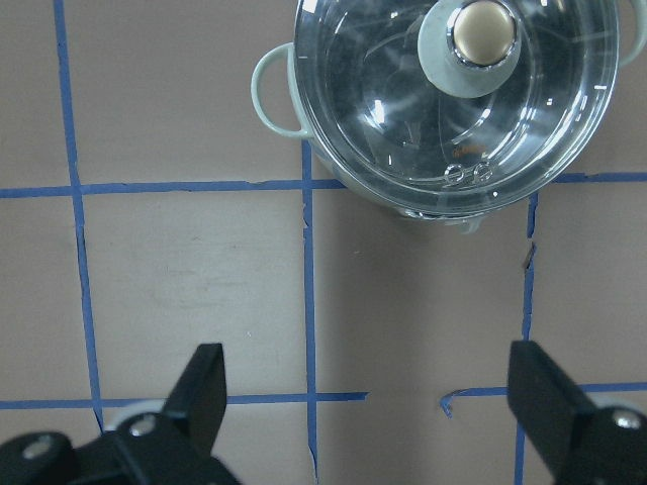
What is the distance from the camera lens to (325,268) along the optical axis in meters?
0.492

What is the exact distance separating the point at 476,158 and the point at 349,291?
185mm

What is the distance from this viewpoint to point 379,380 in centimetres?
51.2

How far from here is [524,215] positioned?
48.8 cm

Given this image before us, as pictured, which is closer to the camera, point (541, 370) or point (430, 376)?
point (541, 370)

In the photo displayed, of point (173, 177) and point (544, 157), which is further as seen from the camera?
point (173, 177)

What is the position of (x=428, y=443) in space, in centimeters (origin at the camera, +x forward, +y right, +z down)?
(52.5, 10.7, 22.5)

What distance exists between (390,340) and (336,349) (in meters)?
0.059

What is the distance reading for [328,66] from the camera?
36.6cm

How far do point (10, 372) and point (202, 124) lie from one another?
0.334 metres

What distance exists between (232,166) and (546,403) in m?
0.403

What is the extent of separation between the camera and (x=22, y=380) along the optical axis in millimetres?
501

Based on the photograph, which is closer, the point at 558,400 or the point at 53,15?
the point at 558,400

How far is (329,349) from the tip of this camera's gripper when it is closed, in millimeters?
355

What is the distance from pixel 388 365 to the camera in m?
0.510

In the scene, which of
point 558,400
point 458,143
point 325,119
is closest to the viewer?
point 558,400

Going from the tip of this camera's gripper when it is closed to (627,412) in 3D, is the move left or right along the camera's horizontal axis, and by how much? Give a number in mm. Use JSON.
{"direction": "right", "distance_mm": 52}

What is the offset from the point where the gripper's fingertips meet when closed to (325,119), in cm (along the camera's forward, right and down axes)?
(18.7, -1.6, -12.7)

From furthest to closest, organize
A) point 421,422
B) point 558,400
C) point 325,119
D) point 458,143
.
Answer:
point 421,422, point 458,143, point 325,119, point 558,400

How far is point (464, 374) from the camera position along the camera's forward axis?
1.686 feet

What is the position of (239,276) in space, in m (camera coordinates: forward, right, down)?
(0.491, -0.096, 0.037)

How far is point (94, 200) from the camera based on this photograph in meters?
0.474

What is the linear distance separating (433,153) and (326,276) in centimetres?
16.6

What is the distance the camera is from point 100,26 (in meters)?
0.449

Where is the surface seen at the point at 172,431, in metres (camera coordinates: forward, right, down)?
(0.098, -0.033, 0.040)

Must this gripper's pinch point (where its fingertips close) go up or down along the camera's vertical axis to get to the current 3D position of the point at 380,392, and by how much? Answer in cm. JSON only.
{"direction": "down", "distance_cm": 12.7}

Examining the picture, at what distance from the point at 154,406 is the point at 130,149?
0.273m
